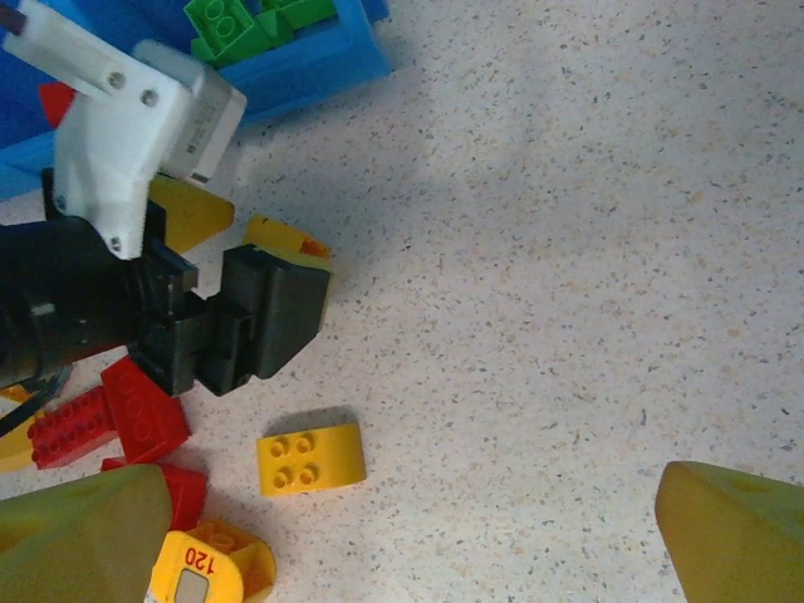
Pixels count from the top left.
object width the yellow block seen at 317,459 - 0.03 m
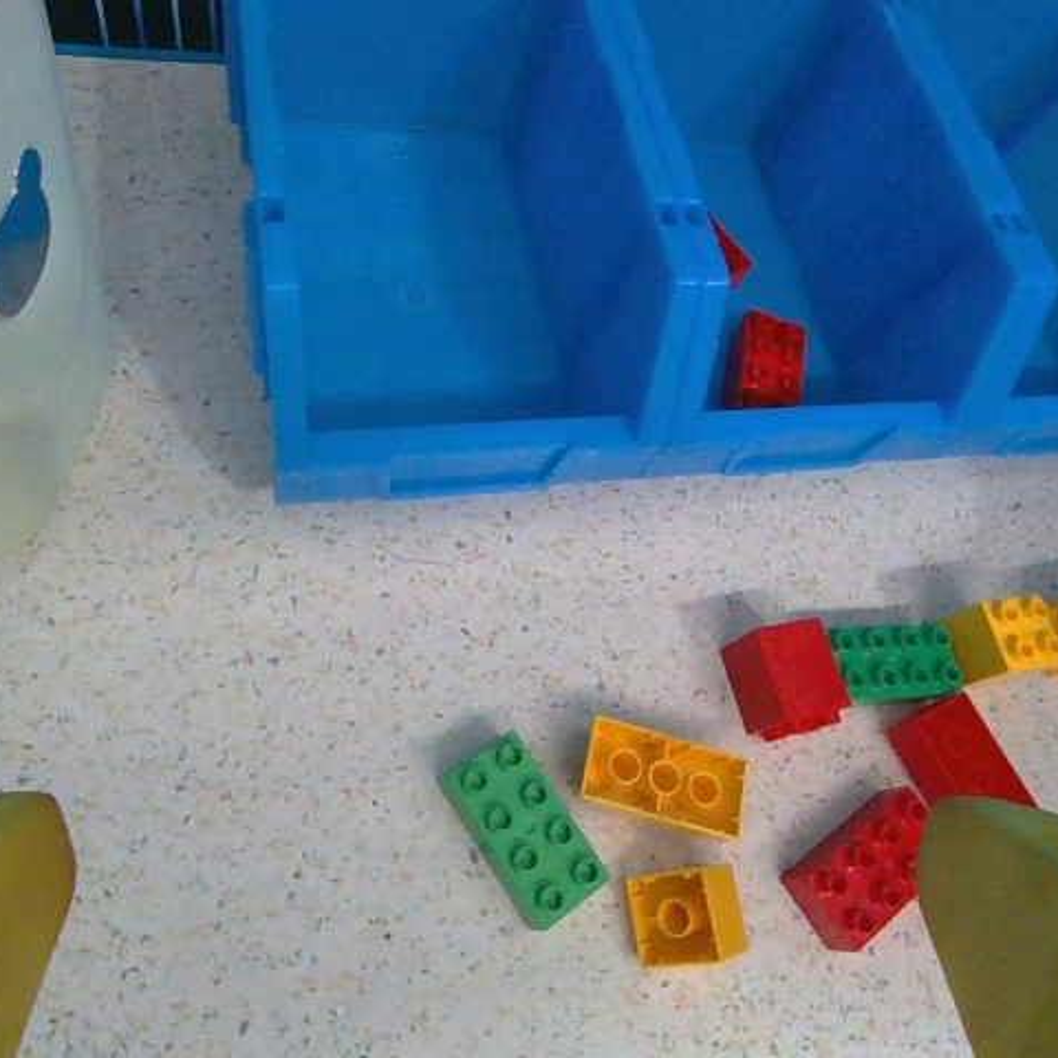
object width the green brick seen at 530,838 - 0.03 m
